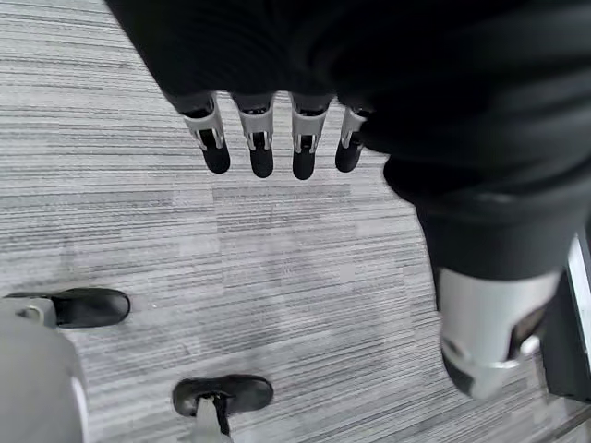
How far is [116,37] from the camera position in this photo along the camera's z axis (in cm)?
61.3

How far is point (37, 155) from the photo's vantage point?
531mm

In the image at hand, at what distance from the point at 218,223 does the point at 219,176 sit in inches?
4.19

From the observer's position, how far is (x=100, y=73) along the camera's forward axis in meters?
0.591

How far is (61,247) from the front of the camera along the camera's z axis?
520 millimetres

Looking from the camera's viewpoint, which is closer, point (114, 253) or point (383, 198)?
point (114, 253)

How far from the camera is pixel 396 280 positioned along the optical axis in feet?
2.553

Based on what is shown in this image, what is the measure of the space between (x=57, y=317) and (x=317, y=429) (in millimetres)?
543

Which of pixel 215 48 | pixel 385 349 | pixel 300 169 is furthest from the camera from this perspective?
pixel 385 349

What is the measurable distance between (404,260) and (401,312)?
0.139m

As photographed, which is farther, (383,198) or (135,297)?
(383,198)

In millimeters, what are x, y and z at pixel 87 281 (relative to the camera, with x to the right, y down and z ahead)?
(-389, 82, 525)

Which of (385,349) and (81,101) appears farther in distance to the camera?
(385,349)

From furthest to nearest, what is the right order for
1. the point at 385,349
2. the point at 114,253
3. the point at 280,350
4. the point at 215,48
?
the point at 385,349 > the point at 280,350 > the point at 114,253 > the point at 215,48

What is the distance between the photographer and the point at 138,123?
60.0 centimetres

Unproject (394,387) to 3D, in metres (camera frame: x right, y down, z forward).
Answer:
(0.231, 0.377, 0.725)

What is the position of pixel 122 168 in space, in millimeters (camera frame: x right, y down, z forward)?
(-356, -135, 575)

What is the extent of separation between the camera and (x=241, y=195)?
65.1 cm

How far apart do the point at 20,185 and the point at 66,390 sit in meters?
0.464

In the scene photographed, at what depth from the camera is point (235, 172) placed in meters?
0.654

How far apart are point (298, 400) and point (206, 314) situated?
10.79 inches

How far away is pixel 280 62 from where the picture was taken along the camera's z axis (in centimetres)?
7.7

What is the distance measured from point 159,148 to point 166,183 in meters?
0.076
